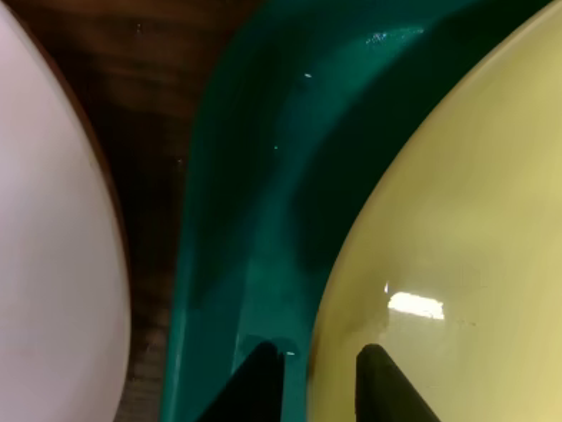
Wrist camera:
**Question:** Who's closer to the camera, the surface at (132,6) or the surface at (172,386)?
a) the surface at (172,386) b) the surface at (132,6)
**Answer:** b

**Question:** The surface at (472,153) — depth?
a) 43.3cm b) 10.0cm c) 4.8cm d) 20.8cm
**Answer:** b

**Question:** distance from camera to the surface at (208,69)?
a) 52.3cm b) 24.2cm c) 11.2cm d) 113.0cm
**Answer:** c

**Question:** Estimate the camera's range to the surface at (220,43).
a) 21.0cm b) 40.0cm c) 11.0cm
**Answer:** c

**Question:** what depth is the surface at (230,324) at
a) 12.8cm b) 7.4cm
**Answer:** a

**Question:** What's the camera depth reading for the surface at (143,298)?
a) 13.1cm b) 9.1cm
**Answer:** a

